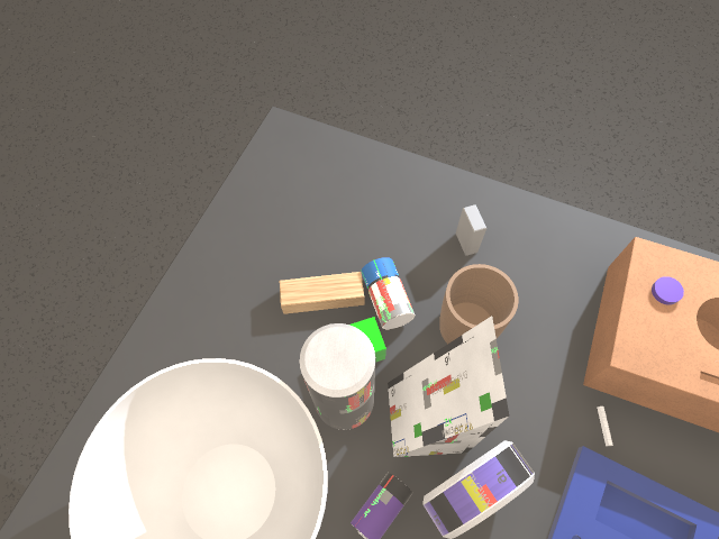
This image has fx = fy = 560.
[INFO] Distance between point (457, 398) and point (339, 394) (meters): 0.086
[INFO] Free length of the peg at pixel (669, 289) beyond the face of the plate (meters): 0.006
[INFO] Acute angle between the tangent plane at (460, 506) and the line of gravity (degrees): 54
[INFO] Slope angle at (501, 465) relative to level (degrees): 23
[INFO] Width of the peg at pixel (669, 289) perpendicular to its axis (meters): 0.024
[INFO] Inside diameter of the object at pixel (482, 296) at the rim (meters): 0.054
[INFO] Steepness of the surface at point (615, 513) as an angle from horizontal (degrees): 0
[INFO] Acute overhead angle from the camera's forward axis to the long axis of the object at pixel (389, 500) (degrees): 41
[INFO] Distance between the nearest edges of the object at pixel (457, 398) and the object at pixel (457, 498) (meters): 0.009
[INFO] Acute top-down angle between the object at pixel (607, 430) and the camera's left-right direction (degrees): 87
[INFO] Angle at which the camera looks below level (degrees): 64
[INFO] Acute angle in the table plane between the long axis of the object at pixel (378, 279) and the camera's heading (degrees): 17
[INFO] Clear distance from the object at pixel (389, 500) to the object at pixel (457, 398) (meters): 0.016
